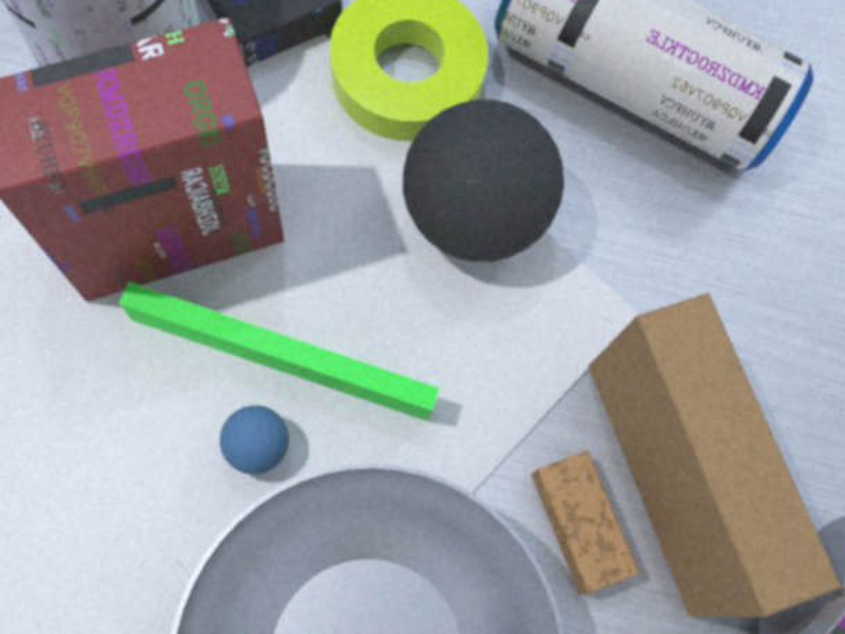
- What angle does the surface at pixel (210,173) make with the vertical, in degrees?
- 0 degrees.
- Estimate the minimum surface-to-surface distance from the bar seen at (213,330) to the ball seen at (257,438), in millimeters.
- 18 mm.
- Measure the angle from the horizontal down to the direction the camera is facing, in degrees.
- 73 degrees.
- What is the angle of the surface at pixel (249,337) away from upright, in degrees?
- 90 degrees.
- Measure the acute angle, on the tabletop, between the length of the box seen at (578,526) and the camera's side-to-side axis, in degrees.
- 69 degrees.
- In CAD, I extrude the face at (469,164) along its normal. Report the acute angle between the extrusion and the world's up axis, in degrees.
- 23 degrees.
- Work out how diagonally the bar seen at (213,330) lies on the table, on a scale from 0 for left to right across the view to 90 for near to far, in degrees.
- 18 degrees.
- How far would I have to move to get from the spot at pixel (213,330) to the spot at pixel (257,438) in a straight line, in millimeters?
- 48 mm.
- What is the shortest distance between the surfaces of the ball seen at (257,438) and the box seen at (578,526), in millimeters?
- 99 mm.
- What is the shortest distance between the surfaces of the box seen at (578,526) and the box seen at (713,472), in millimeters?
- 16 mm.
